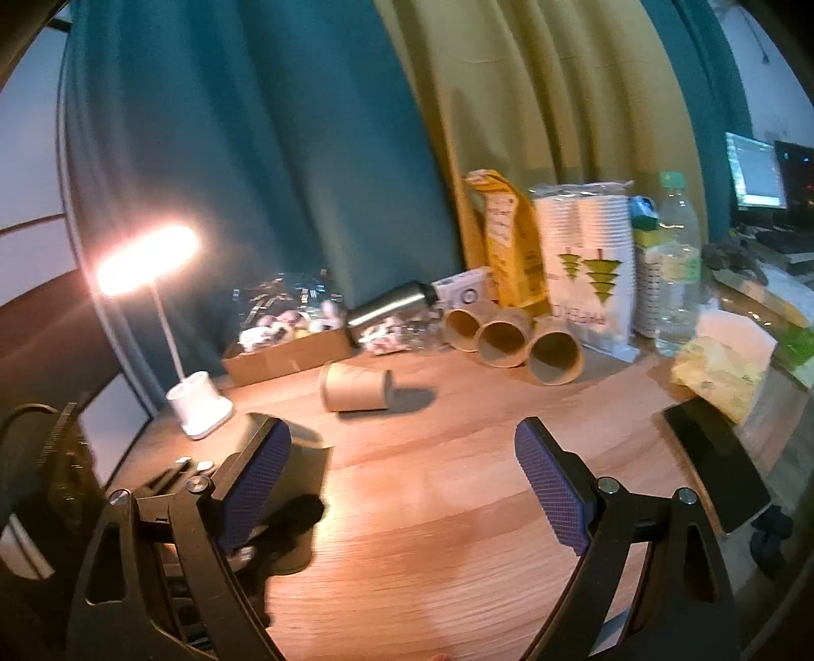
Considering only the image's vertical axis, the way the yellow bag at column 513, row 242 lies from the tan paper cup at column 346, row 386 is up.
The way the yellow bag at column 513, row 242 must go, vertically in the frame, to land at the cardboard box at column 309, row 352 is down.
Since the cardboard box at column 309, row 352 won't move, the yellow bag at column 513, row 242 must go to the left in the image to meet it.
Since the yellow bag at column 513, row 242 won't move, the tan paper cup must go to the right in the image to meet it.
